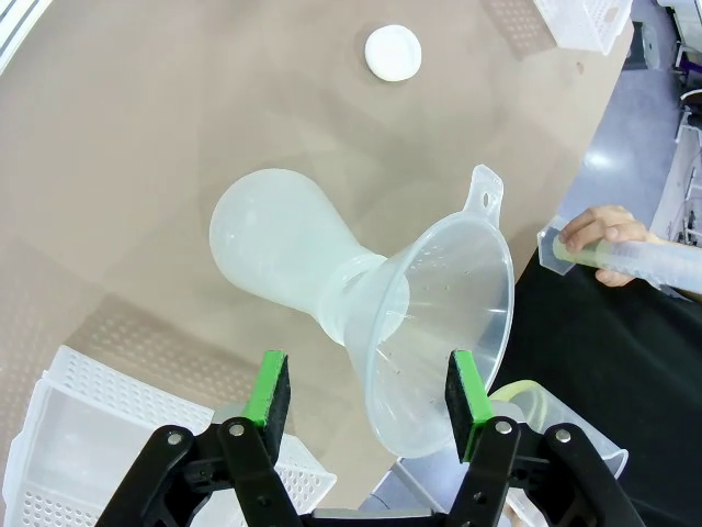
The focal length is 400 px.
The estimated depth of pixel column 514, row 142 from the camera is 434 mm.
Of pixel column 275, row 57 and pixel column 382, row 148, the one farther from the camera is pixel column 382, row 148.
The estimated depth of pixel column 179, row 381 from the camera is 324 mm.
